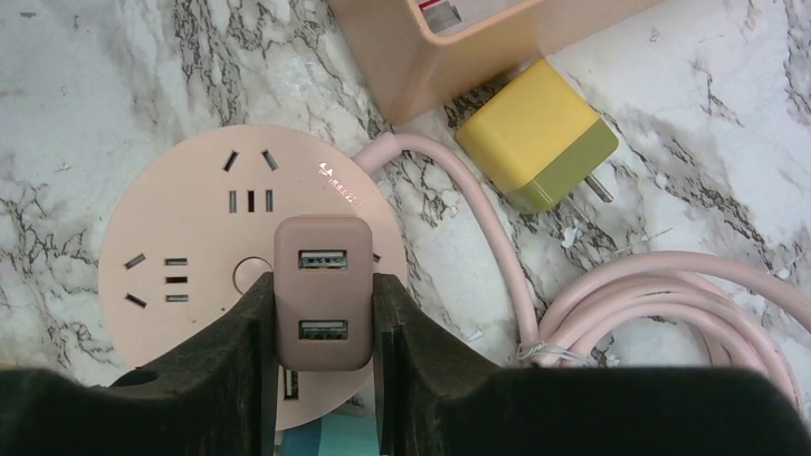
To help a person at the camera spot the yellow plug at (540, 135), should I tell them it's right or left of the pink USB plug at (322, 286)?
right

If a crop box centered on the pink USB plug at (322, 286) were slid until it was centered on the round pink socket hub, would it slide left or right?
left

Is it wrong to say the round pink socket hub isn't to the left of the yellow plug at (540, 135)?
yes

